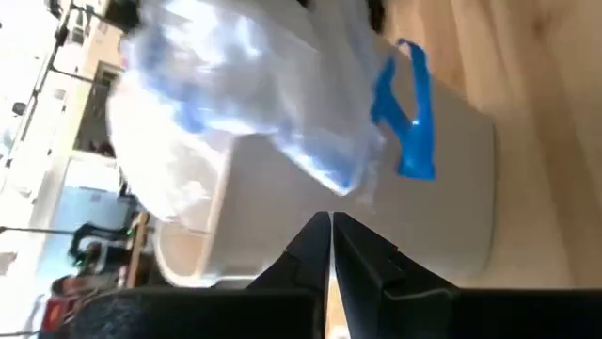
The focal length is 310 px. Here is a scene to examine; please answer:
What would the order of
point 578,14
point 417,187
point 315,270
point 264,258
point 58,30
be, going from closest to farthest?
point 315,270 → point 264,258 → point 417,187 → point 578,14 → point 58,30

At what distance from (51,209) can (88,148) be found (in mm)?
956

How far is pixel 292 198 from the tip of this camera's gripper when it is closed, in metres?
0.064

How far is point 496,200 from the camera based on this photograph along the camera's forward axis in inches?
12.33

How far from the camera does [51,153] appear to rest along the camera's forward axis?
4028 mm

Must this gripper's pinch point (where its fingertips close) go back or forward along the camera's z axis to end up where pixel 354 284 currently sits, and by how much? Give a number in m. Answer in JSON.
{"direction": "back", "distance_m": 0.032}

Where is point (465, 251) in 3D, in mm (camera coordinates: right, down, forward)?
(149, 73, 278)

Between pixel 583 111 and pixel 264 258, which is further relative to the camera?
pixel 583 111

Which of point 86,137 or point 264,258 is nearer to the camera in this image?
point 264,258

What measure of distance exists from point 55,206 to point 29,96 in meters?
1.492

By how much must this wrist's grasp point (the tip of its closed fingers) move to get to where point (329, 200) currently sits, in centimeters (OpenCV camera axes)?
(0.6, -0.2, 7.6)

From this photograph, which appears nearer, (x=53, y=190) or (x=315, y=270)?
(x=315, y=270)

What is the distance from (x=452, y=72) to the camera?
15.29 inches

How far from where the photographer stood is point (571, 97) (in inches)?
10.91

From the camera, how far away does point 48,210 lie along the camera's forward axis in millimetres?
4114

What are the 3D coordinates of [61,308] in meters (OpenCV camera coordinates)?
(-2.553, 1.440, 3.185)

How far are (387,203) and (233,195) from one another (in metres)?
0.115

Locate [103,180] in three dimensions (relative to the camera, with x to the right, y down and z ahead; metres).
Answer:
(-3.066, 0.128, 4.650)

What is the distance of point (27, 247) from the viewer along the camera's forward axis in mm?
4005

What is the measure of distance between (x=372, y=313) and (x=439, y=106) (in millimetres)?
250

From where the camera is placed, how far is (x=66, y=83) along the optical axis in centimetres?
404.1

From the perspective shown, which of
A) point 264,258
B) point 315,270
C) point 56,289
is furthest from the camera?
point 56,289

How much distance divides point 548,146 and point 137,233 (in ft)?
9.805

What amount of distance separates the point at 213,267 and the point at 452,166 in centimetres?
22.2

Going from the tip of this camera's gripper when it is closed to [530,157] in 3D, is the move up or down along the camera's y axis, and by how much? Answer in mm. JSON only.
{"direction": "up", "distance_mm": 33}

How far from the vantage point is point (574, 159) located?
266mm

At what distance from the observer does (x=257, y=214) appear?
0.526 feet
